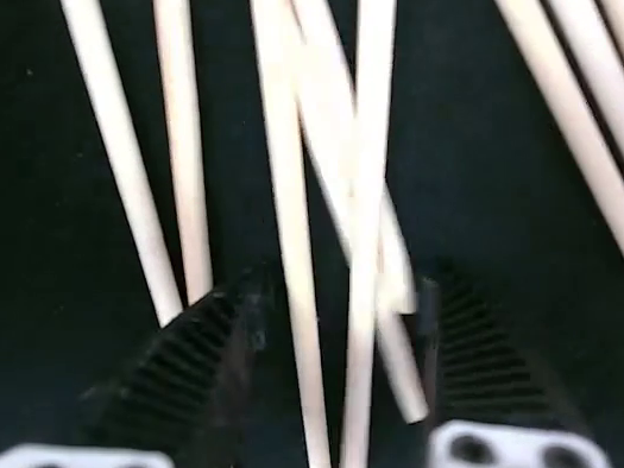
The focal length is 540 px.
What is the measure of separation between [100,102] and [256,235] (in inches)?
1.62

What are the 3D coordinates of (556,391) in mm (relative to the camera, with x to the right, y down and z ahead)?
(39, 25, 88)

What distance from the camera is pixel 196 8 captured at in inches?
3.76

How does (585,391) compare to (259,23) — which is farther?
(585,391)

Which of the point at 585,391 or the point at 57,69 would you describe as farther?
the point at 585,391

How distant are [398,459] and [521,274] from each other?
0.218 feet

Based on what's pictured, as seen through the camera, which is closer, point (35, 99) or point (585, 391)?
point (35, 99)

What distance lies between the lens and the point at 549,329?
128mm

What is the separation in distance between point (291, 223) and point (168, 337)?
3.4cm

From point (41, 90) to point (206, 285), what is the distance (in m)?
0.052

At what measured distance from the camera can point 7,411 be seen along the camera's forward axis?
0.144 meters

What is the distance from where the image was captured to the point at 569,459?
2.97 inches

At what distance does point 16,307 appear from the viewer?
0.423ft

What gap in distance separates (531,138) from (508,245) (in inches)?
0.95

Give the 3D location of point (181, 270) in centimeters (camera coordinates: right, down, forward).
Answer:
(-3.0, 0.8, 12.5)

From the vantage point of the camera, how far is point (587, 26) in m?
0.094

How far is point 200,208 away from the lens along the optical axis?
0.374 ft

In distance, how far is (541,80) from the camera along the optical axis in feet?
0.324

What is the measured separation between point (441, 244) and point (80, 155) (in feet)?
0.256

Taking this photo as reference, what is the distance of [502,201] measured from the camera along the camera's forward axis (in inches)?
4.38

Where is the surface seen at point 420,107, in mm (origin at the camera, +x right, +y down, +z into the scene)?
(21, -24, 102)
